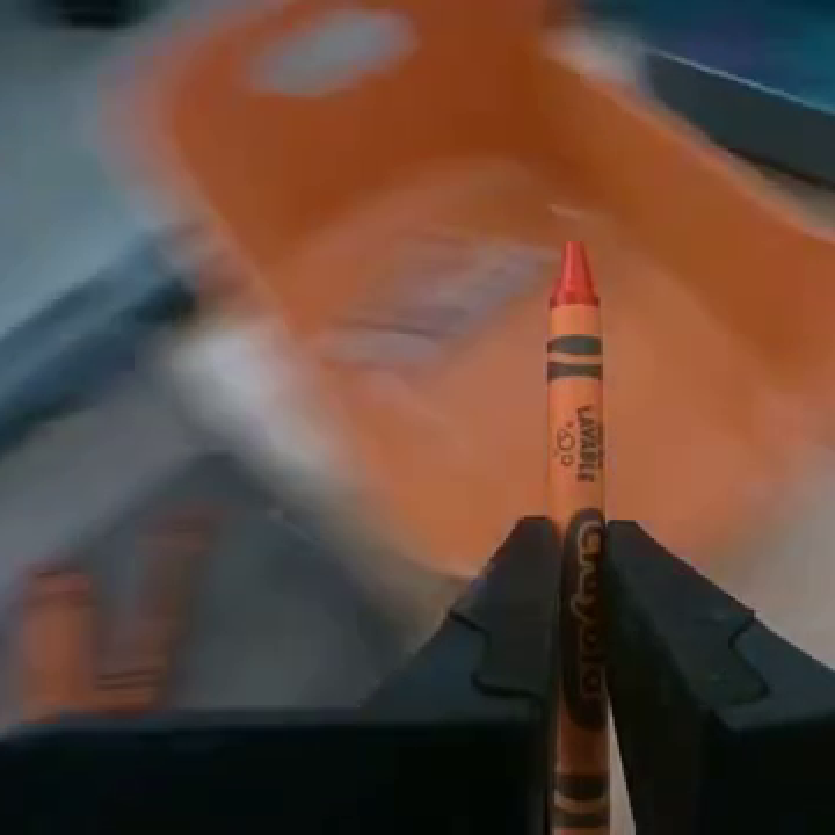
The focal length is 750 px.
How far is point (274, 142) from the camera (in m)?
0.334
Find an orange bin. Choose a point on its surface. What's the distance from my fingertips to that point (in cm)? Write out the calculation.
Where the fingertips would meet: pixel (582, 555), depth ≈ 11.0 cm
Orange bin: pixel (395, 151), depth ≈ 37.2 cm
Forward = object depth - fingertip depth = 37.2 - 11.0 = 26.2 cm
Right of the fingertips ≈ -6.8 cm
Down from the fingertips ≈ -15.4 cm
Total distance = sqrt(forward^2 + right^2 + down^2) = sqrt(26.2^2 + (-6.8)^2 + (-15.4)^2) = 31.1 cm
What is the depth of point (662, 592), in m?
0.081
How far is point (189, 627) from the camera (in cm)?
29.5
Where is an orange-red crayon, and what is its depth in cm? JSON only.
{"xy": [576, 337], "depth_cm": 10.1}
